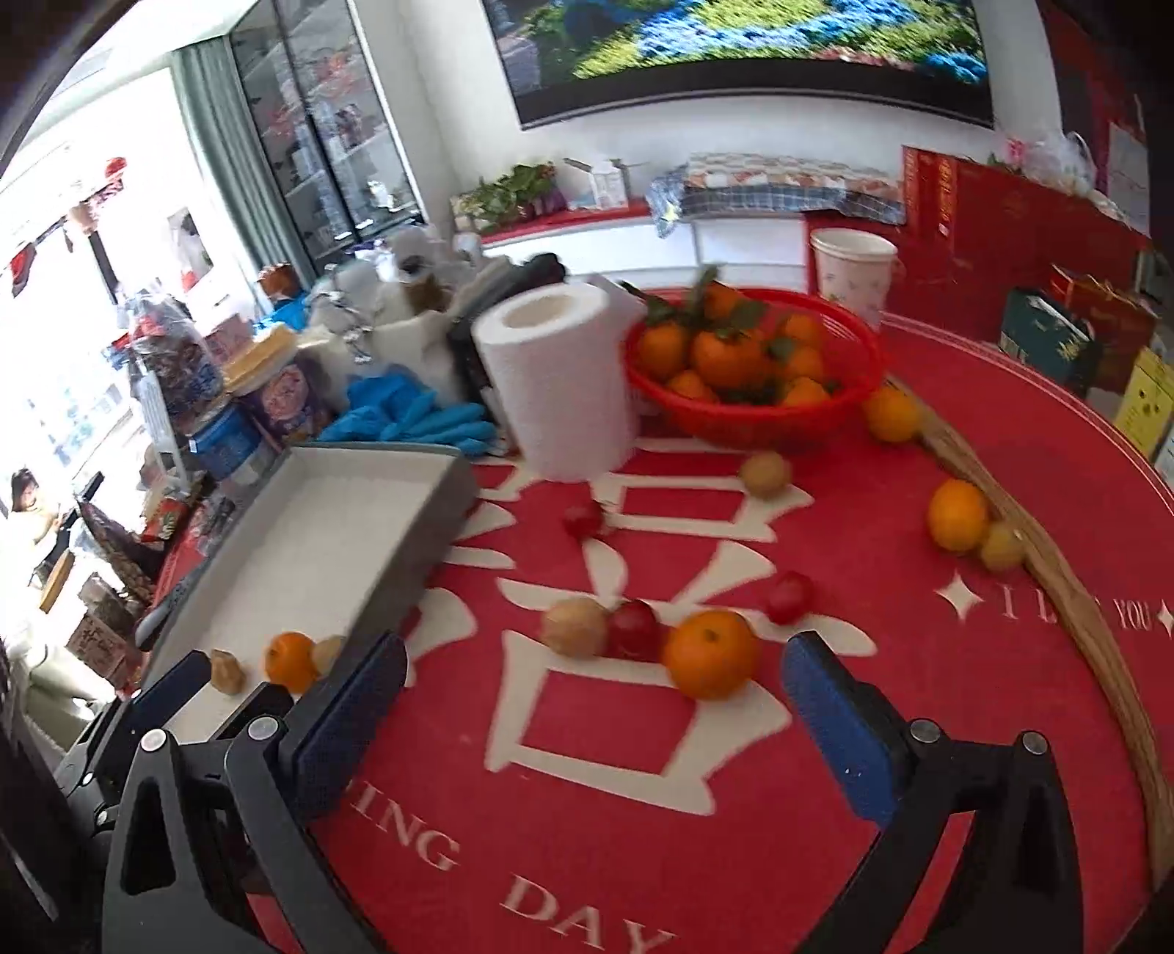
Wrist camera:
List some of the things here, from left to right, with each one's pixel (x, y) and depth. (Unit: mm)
gray tray: [345, 539]; 281 mm
white paper towel roll: [550, 354]; 214 mm
red cherry tomato: [583, 522]; 231 mm
red cherry tomato: [635, 629]; 178 mm
red cherry tomato: [791, 598]; 170 mm
red plastic basket: [852, 352]; 256 mm
white paper cup: [855, 268]; 272 mm

